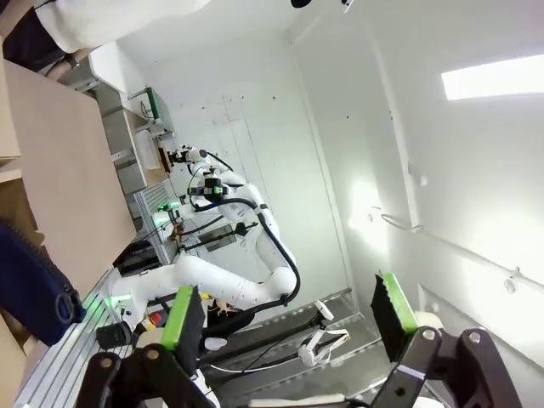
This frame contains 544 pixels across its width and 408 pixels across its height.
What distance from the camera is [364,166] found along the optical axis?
2789mm

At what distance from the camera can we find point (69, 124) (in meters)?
0.772

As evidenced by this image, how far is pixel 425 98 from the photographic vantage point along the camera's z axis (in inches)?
67.84

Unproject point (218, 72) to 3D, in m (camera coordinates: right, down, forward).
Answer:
(-0.629, -1.571, 3.279)

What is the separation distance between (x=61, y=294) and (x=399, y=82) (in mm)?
2202

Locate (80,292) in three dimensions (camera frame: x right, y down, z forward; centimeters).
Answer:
(-45.4, 19.6, 60.8)

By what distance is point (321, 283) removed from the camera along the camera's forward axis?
12.944 ft

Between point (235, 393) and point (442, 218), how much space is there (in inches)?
108.56

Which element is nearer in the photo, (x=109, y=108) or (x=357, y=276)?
(x=109, y=108)

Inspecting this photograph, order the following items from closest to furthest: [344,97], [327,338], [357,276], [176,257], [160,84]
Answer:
[327,338] < [176,257] < [344,97] < [160,84] < [357,276]

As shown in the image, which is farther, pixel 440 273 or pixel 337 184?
pixel 337 184

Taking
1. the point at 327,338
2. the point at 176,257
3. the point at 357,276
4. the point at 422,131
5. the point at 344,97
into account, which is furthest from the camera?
the point at 357,276

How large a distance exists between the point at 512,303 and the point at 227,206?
1711mm

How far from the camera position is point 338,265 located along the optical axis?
154.16 inches

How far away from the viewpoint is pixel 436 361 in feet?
0.287

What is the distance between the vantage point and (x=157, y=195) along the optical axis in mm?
2411

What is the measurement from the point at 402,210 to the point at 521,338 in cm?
139.8

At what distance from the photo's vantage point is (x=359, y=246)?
3.421 metres

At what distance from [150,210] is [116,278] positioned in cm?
105.9

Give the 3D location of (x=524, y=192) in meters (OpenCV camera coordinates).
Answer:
(1.260, -0.084, 1.178)

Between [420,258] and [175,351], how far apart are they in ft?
8.386

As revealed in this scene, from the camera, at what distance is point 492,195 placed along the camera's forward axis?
1.412 metres

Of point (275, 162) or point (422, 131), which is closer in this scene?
point (422, 131)
